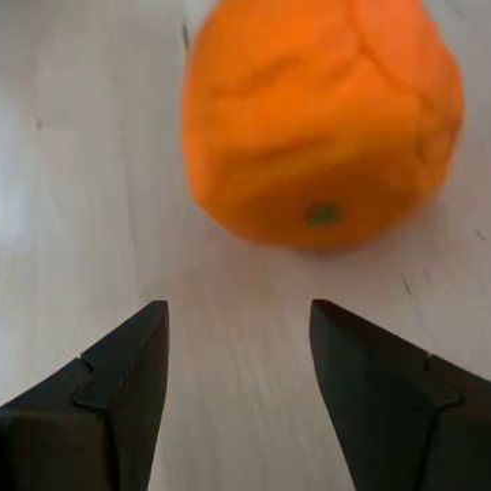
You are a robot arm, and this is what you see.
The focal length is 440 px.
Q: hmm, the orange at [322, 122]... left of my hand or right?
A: It's right for the orange at [322, 122].
